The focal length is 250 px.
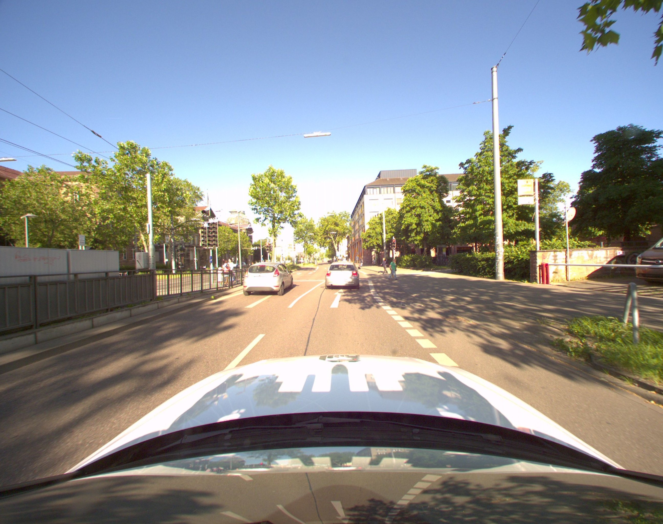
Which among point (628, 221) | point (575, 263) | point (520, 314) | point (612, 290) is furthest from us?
point (628, 221)

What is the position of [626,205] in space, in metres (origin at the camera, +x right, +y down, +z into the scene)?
(21.27, -3.97, 18.17)

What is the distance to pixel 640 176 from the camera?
17879 millimetres

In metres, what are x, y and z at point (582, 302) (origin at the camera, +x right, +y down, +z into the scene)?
(7.13, 1.20, 7.17)

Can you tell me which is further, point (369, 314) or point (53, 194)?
point (53, 194)

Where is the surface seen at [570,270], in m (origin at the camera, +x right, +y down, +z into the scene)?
(10.93, 0.46, 11.57)

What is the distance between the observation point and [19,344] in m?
4.01

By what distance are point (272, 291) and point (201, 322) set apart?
4.68 meters

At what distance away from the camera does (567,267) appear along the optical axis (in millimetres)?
11663

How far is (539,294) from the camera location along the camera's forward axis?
8.86 meters

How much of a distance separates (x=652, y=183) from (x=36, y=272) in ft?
99.5

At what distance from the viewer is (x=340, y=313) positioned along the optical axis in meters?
7.27

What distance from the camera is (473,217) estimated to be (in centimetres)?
1707

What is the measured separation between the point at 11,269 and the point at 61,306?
3.28 ft

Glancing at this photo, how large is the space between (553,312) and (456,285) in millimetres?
6289

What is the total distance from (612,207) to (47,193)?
49603mm

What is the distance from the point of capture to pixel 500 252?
14.0 m

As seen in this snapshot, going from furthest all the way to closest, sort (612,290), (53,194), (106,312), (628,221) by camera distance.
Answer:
(53,194), (628,221), (612,290), (106,312)

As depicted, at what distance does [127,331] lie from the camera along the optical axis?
5.39 m

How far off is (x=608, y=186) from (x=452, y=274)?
43.3 feet

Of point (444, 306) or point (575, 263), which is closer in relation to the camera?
point (444, 306)

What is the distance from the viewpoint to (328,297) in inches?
396

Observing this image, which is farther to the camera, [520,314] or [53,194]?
[53,194]
